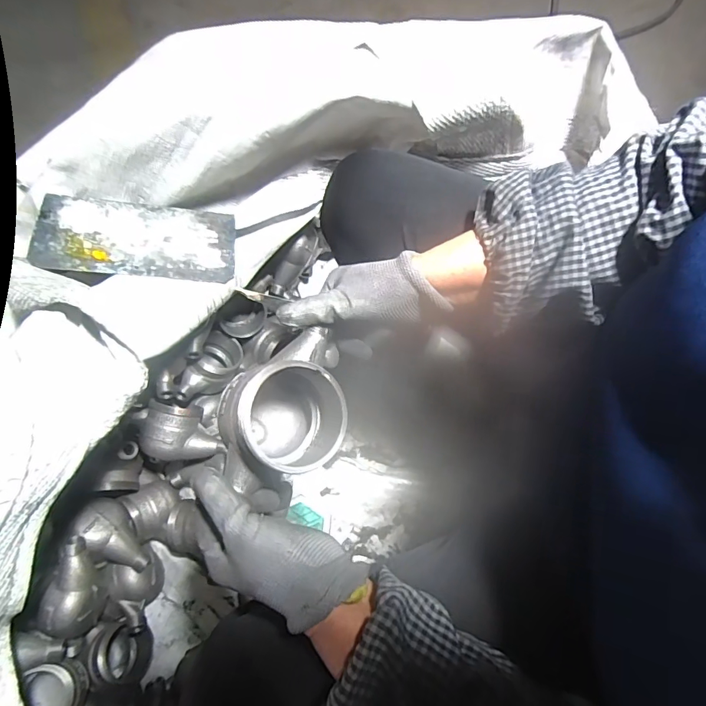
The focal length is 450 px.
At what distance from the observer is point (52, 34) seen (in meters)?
1.12

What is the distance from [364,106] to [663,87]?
91.8 centimetres

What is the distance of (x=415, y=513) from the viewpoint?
0.70 m

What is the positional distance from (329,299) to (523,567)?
0.838ft

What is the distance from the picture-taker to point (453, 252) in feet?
1.13

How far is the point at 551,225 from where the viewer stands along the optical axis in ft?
1.02

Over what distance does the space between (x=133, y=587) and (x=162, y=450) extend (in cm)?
19.5

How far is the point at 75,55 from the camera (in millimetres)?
1164

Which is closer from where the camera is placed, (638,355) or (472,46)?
(638,355)

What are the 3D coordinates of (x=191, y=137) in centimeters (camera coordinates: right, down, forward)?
(-19.2, -25.7, 53.3)

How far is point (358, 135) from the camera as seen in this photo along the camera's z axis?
23.31 inches

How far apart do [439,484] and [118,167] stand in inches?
24.79

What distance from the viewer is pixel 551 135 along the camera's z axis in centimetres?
62.5

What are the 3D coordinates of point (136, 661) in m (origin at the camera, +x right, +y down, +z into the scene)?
(-0.304, 0.432, 0.628)

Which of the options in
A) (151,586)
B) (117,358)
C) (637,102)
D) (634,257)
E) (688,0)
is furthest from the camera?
(688,0)

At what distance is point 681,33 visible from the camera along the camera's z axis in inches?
39.49

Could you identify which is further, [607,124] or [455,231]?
[607,124]

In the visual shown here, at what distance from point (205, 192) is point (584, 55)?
1.643 ft

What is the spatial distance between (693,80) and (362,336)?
1148mm

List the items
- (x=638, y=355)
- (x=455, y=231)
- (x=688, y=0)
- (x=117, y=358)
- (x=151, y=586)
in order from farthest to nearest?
(x=688, y=0)
(x=151, y=586)
(x=117, y=358)
(x=455, y=231)
(x=638, y=355)

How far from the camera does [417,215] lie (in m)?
0.37

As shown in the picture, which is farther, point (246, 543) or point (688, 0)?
point (688, 0)

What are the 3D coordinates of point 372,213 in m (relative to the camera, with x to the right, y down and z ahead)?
(0.017, -0.120, 0.383)
